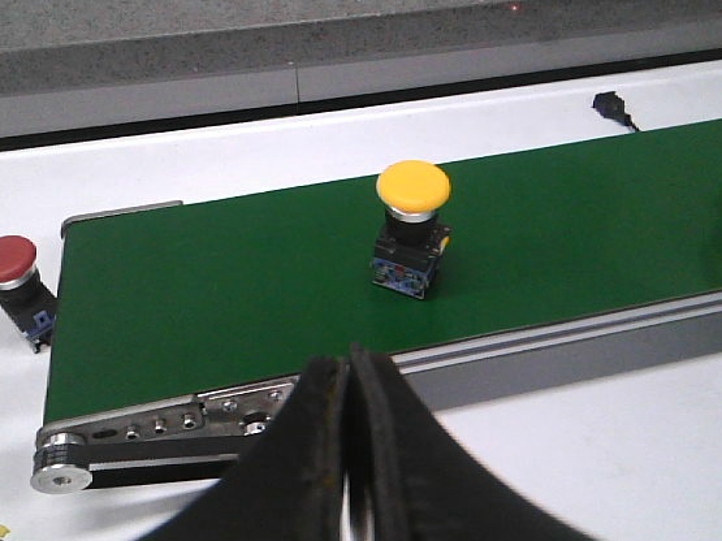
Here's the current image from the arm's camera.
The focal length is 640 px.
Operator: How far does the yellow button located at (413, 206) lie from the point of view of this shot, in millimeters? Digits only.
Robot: 309
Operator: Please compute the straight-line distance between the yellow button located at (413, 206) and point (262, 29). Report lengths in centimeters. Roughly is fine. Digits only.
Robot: 31
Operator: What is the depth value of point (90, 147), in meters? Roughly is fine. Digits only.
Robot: 0.58
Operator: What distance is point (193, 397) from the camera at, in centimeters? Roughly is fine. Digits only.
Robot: 33
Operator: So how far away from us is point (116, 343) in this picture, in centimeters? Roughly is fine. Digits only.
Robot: 35
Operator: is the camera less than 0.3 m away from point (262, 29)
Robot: No
